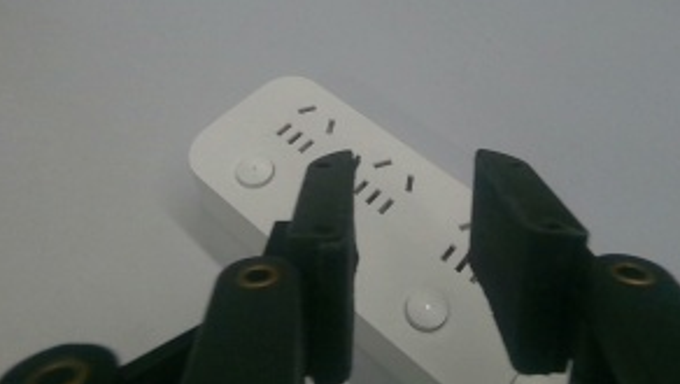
At what distance from the camera does the spot at pixel (555, 140) appear?
(a) 0.132 metres
(b) 0.250 metres
Answer: b
Estimate the camera's range to the spot at pixel (401, 122).
(a) 0.912 metres
(b) 0.254 metres
(c) 0.481 metres
Answer: b
The spot at pixel (555, 140) from the spot at pixel (418, 59), distance?
(a) 0.137 metres
(b) 0.085 metres
(c) 0.219 metres
Answer: b
Find the distance between the spot at pixel (401, 122) and the spot at pixel (425, 61).
(a) 0.046 metres
(b) 0.022 metres
Answer: a
